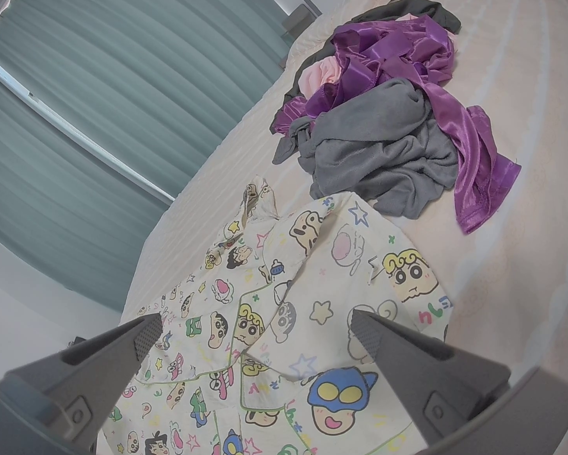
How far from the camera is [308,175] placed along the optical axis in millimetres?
312

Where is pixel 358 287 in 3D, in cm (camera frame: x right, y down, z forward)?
(6.7, 5.2, 17.3)

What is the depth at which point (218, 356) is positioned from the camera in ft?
0.724

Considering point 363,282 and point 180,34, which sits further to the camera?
point 180,34

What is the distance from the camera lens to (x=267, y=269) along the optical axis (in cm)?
23.2

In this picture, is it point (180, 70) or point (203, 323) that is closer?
point (203, 323)

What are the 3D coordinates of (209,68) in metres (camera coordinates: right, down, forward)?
(-0.499, -1.137, 1.125)

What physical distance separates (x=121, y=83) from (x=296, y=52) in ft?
3.938

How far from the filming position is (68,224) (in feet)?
3.757

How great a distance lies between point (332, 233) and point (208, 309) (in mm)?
227

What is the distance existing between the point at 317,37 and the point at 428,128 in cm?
97.8

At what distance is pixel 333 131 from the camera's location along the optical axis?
0.190 metres

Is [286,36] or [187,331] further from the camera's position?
[286,36]

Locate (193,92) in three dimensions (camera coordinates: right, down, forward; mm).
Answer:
(-621, -966, 1167)

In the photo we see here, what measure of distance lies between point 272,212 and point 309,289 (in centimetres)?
15.1

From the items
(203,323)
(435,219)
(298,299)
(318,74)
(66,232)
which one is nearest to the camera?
(435,219)

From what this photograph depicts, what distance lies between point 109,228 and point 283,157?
1.786 meters

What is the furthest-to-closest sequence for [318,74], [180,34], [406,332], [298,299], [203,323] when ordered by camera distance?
[180,34], [318,74], [203,323], [298,299], [406,332]

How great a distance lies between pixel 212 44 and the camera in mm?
1044

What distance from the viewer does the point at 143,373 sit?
297 millimetres

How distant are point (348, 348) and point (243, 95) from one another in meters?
1.636

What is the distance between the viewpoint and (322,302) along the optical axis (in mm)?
187

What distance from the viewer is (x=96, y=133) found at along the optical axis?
0.979 meters
